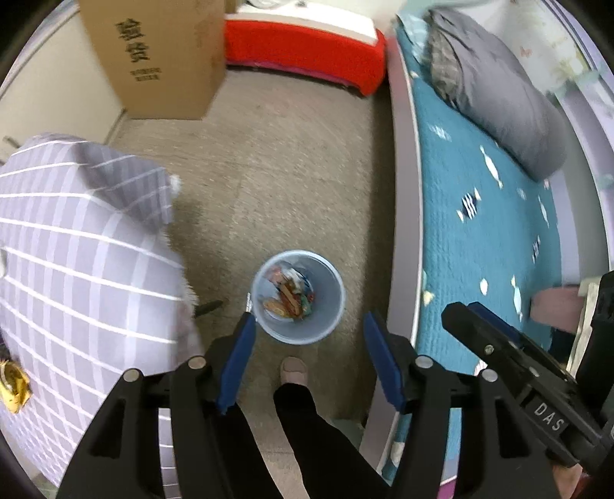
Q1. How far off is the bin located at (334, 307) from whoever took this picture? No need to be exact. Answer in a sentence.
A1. The camera sees the bin located at (334, 307) at a depth of 66 centimetres.

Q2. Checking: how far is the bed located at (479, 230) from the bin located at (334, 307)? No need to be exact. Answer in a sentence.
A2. From the bed located at (479, 230) to the bin located at (334, 307) it is 51 centimetres.

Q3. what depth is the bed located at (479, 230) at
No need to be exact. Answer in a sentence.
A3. The bed located at (479, 230) lies at roughly 58 centimetres from the camera.

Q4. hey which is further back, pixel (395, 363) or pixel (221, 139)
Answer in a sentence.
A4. Between pixel (395, 363) and pixel (221, 139), the object deeper in the scene is pixel (221, 139).

